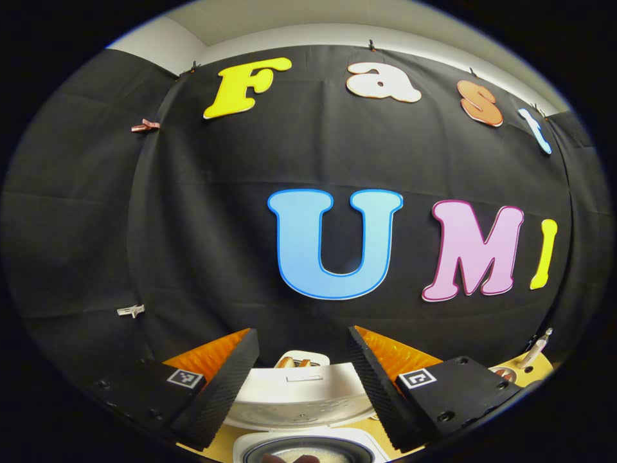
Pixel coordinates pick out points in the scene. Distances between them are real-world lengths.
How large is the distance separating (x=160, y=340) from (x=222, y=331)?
307mm

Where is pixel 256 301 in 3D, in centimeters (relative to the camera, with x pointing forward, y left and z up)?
(48.1, 13.0, -20.1)

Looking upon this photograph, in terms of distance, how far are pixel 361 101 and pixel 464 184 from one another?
0.365 m

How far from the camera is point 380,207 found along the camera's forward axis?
438 millimetres

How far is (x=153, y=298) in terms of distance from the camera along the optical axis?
507 millimetres

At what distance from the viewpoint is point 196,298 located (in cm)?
50.1

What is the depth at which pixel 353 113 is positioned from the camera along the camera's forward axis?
0.442m

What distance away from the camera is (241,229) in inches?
18.97

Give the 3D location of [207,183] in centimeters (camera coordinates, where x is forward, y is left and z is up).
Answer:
(49.2, 27.1, 14.8)

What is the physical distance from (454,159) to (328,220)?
0.389 metres

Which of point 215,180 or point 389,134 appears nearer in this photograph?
point 389,134

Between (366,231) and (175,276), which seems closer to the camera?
(366,231)

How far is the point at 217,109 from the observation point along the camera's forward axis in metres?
0.483

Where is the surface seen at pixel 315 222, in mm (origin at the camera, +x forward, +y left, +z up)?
(458, -15, 22)

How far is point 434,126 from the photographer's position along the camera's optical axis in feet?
1.347

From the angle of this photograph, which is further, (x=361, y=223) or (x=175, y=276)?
(x=175, y=276)

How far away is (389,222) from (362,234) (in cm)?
7.1

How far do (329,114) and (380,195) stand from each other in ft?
0.893

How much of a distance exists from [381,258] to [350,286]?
10.1 centimetres

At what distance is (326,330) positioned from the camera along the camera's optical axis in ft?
1.498

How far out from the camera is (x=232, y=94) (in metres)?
0.478
